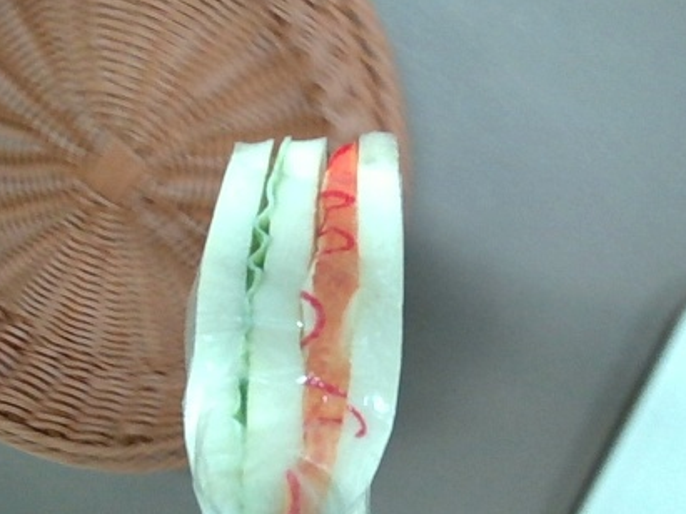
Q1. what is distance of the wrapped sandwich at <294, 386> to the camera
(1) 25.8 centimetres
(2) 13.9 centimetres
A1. (2) 13.9 centimetres

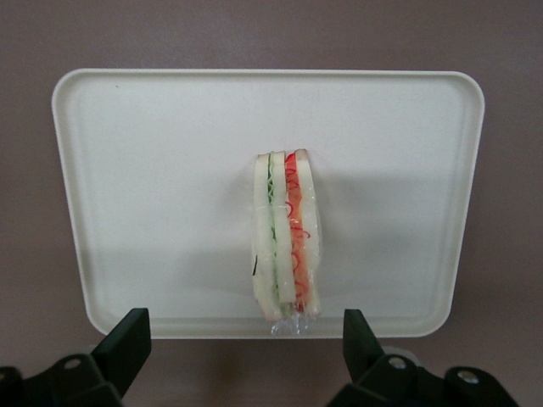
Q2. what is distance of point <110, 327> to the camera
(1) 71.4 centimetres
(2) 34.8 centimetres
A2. (2) 34.8 centimetres

